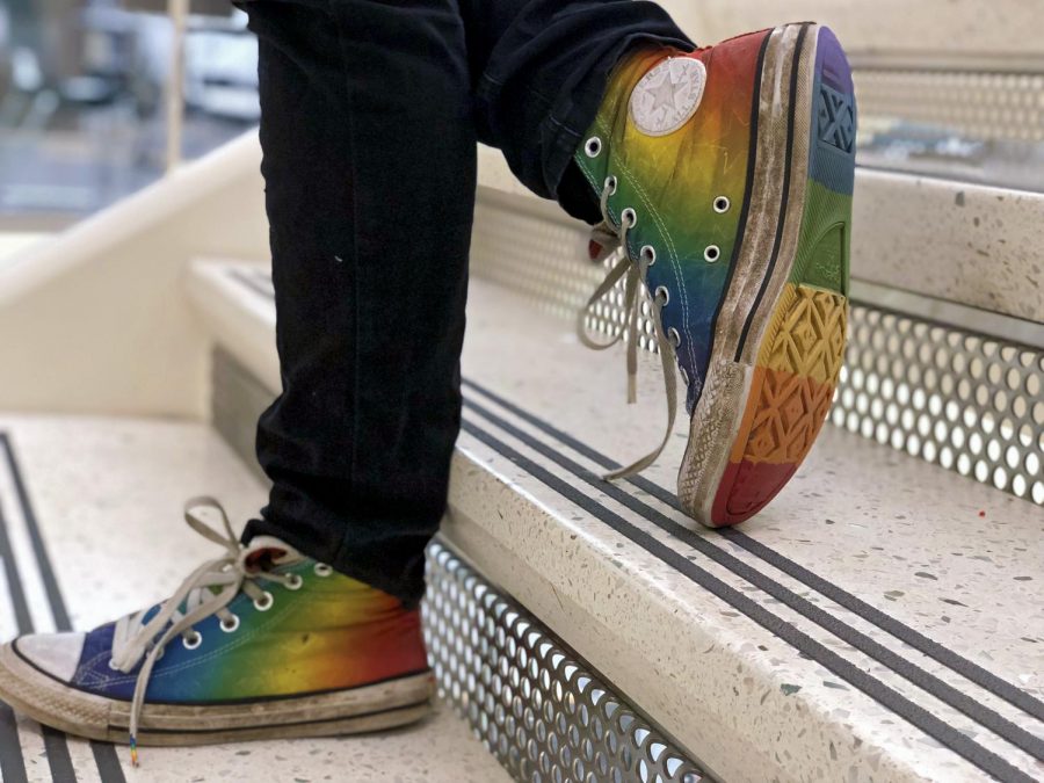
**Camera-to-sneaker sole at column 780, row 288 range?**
99.6cm

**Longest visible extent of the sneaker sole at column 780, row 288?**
27.0cm

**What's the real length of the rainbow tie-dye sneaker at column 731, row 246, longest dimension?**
26.0cm

